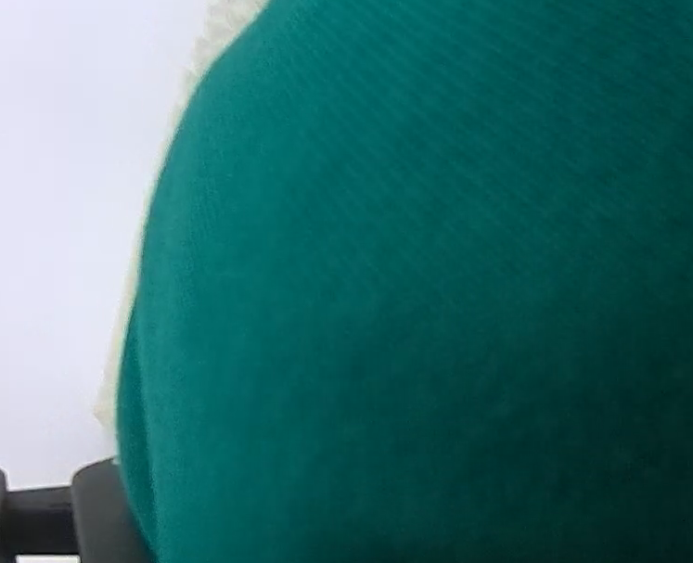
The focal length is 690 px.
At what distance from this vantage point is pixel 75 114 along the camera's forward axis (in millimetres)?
1324

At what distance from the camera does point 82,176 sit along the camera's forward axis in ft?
4.522

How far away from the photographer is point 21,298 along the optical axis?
4.981 feet

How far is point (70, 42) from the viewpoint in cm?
126.5

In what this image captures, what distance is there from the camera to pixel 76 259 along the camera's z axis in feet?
4.790

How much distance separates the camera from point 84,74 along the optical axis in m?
1.289

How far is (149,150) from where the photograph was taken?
4.383 feet

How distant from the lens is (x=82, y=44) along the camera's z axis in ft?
4.146

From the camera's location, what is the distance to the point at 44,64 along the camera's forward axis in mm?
1288
